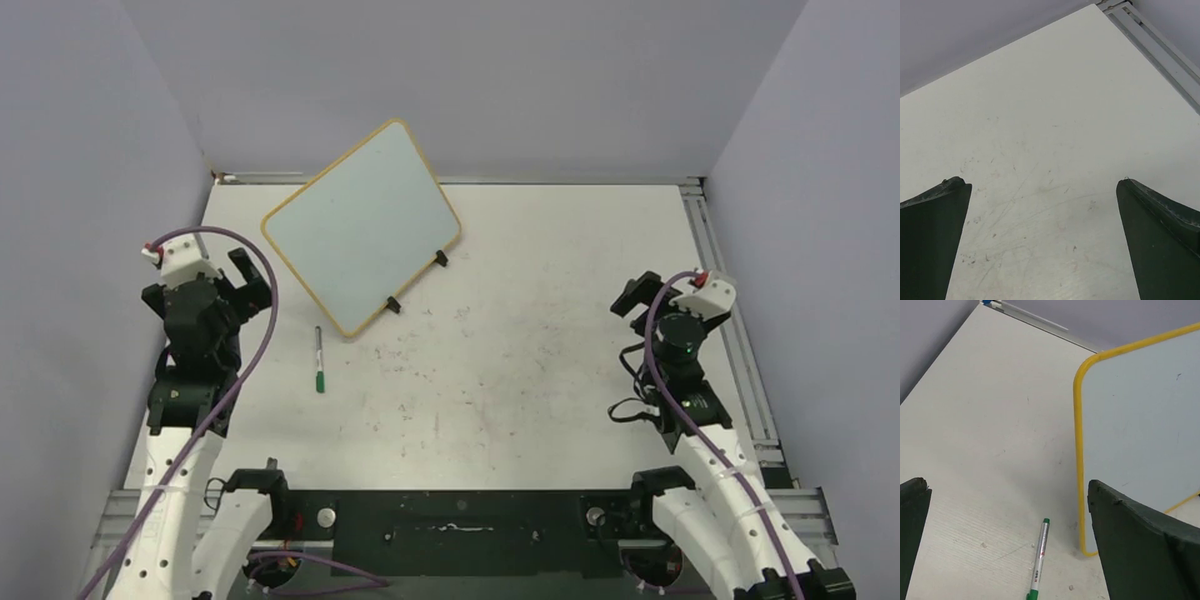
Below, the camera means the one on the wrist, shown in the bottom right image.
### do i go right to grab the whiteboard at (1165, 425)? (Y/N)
Y.

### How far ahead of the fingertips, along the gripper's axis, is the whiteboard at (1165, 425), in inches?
5.9 inches.

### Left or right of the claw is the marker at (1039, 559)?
Right.

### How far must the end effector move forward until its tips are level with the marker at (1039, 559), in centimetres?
4.5 centimetres.

